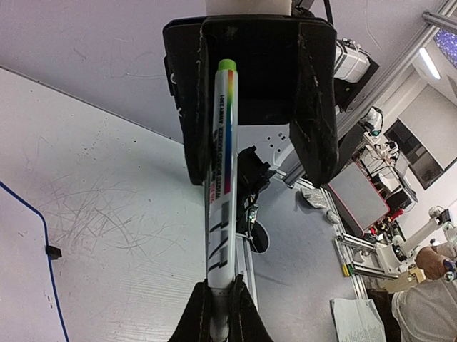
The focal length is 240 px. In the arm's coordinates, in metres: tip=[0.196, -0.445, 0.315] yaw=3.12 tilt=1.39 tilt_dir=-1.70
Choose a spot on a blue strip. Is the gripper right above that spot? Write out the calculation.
Blue strip: pixel (53, 281)
Spot straight below the gripper: (223, 289)
Error right in the image ≈ -0.108 m
Error up in the image ≈ 0.061 m
Image right, in the arm's axes = (cos(yaw), sin(yaw)) = (cos(3.12), sin(3.12)) = (-1.000, 0.022)
Image up, in the arm's axes = (-sin(yaw), cos(yaw)) = (-0.022, -1.000)
Move = error right · image right + error up · image up = -0.108 · (-1.000, 0.022) + 0.061 · (-0.022, -1.000) = (0.107, -0.063) m
Goal = tip + move = (0.196, -0.445) + (0.107, -0.063) = (0.303, -0.508) m
Distance to move = √(0.107² + (-0.063)²) = 0.124 m
Lined up (within 0.02 m)? 0.124 ≥ 0.02, so no
